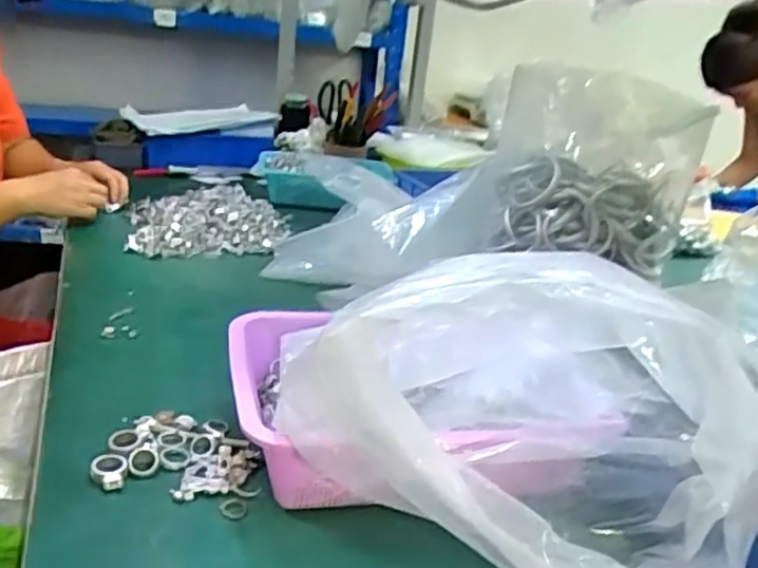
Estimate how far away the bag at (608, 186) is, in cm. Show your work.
Opposite edges: (498, 141), (692, 185)
Actual span ≈ 21.4 cm
Span in the image = √((692 − 498)² + (185 − 141)²) = 199 px
Focal length ≈ 690 px
Depth = focal length × actual span / span in the image = 690 × 21.4 / 199 = 74.2 cm
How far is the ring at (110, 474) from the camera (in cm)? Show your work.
Opposite edges: (109, 453), (109, 491)
Actual span ≈ 2.9 cm
Span in the image = 491 − 453 = 38 px
Depth = focal length × actual span / span in the image = 690 × 2.9 / 38 = 52.7 cm
